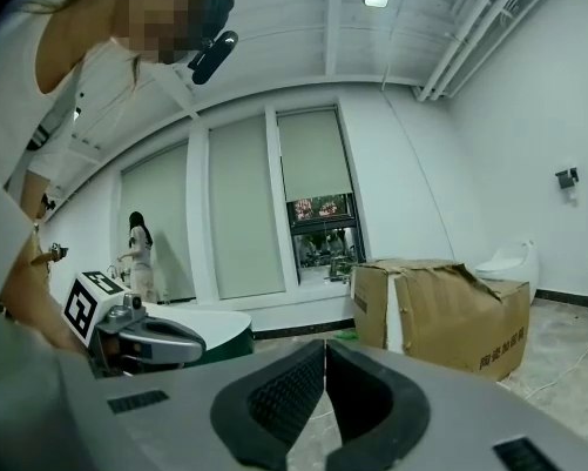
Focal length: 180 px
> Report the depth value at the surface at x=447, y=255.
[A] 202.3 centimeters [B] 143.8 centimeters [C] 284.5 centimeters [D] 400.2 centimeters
[B]
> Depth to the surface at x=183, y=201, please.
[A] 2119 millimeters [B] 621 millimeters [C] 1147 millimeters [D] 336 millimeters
[A]
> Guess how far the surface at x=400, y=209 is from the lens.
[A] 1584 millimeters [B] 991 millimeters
[A]
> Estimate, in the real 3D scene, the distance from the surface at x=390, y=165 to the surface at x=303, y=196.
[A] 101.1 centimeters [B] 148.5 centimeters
[A]
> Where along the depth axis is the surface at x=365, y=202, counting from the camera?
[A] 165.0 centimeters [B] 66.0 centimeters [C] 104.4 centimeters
[A]
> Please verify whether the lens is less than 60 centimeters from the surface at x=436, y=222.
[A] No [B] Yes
[A]
